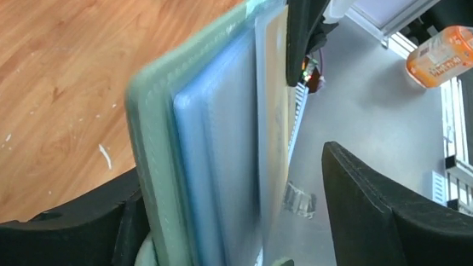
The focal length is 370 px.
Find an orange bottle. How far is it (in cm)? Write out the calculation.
Pixel: (445, 57)
Opposite edges: (440, 31), (465, 71)
Size in the image = sqrt((465 - 440)^2 + (71 - 31)^2) = 47 px
Real size ≈ 10.7 cm
Distance = focal length * real size / size in the image = 370 * 10.7 / 47 = 84.2 cm
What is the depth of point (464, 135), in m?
0.910
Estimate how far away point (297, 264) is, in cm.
52.1
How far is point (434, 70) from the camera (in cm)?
86.1
